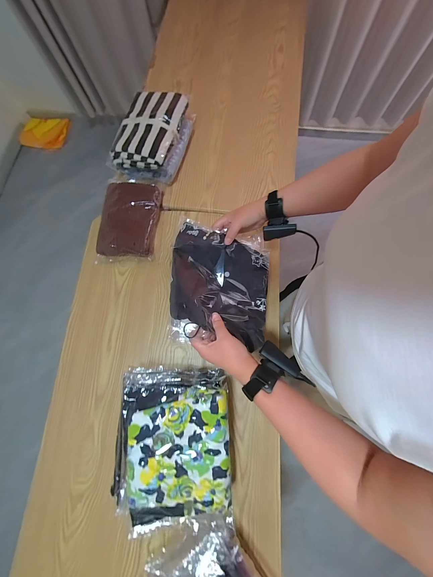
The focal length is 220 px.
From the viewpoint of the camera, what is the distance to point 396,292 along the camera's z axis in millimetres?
173

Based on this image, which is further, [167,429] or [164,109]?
[164,109]

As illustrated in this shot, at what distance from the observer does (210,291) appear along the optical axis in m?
0.411

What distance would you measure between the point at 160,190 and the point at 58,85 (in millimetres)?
1525

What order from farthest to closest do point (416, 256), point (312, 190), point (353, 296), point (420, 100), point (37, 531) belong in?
point (420, 100)
point (37, 531)
point (312, 190)
point (353, 296)
point (416, 256)

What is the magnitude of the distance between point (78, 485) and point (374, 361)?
719 mm

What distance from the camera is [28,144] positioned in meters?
1.762

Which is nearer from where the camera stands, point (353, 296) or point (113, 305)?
point (353, 296)

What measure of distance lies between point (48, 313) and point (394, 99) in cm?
262.8

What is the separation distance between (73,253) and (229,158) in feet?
4.445

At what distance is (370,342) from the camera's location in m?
0.184

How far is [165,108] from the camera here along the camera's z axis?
658 mm

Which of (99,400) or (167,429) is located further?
(99,400)

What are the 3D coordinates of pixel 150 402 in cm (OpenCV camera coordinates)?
(-13.4, 23.3, 45.6)

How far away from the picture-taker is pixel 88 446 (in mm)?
554

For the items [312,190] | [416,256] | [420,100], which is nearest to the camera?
[416,256]

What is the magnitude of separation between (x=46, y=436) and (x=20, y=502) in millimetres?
1289

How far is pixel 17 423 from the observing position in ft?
4.591

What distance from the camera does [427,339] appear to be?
0.149m

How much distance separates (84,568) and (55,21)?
212.4 cm

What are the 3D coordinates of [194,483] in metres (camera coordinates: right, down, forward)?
(-0.042, 0.383, 0.437)

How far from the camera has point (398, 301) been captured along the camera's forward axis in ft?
0.558

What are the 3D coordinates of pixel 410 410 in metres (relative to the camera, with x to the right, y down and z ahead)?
(0.134, 0.084, 0.154)
